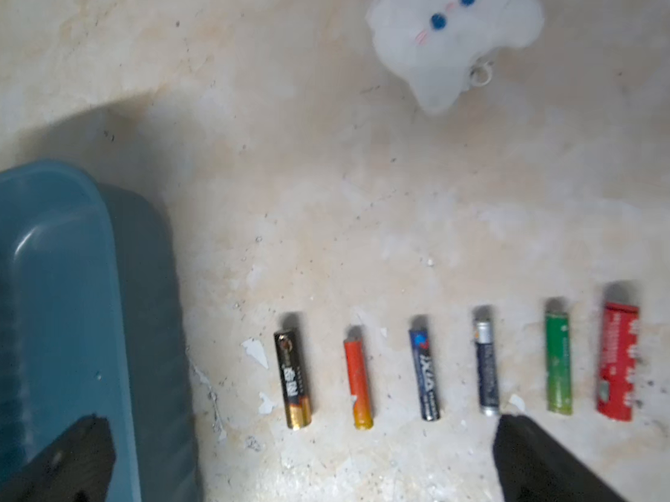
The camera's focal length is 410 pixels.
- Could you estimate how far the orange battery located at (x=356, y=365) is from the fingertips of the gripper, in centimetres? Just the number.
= 13
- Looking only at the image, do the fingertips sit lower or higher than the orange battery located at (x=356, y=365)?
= lower
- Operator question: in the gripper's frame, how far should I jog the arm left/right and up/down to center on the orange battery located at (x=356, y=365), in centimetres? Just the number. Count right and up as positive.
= (3, -8)
